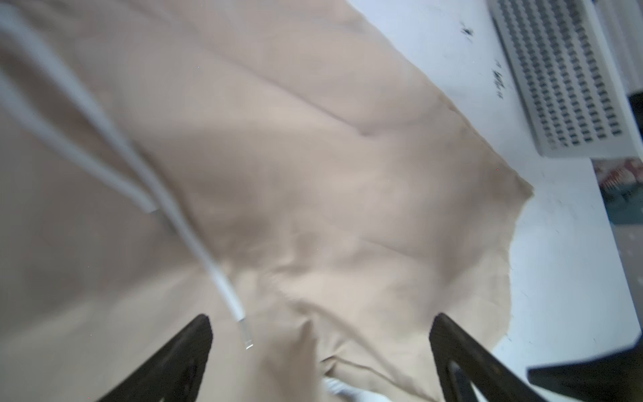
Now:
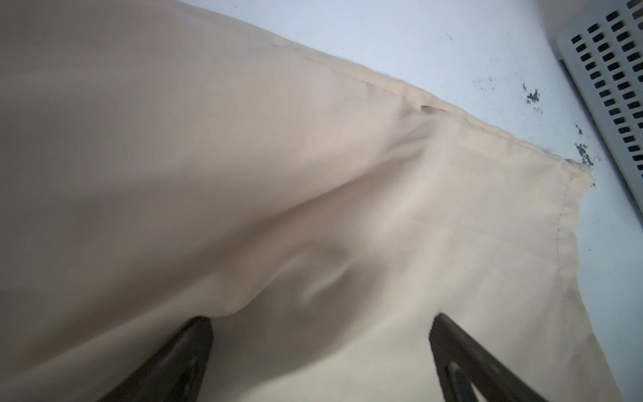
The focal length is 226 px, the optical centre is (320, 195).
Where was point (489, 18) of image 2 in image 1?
out of view
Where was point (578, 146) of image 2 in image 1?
[495, 72]
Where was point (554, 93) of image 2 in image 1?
[485, 37]
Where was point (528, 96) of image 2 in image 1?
[465, 30]
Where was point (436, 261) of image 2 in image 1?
[386, 79]
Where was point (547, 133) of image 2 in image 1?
[473, 55]
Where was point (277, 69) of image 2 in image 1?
out of view
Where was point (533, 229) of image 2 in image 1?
[451, 97]
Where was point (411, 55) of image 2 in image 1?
out of view
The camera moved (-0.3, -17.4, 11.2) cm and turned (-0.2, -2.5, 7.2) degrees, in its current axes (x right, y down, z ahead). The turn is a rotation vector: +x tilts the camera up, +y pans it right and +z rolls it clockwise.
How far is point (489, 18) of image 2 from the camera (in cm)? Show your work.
In image 1: out of view, so can't triangulate
Depth: about 23.2 cm
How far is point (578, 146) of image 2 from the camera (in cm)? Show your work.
In image 1: (495, 72)
Lens distortion: small, but non-square pixels can throw off triangulation
Depth: about 24.5 cm
